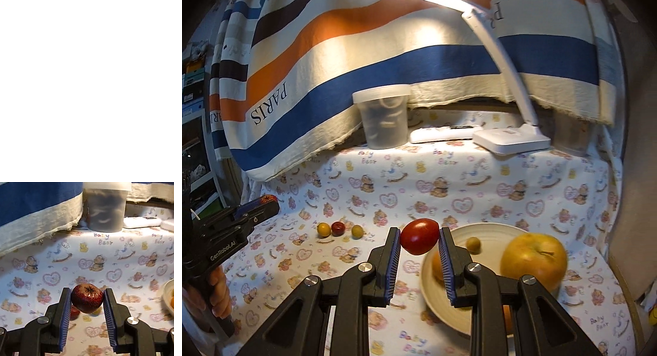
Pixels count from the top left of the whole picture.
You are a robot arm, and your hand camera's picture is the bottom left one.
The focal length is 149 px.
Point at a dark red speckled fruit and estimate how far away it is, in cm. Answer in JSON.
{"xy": [87, 301], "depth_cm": 10.7}
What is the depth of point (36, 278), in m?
0.286
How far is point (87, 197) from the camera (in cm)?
28.5
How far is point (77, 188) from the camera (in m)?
0.237
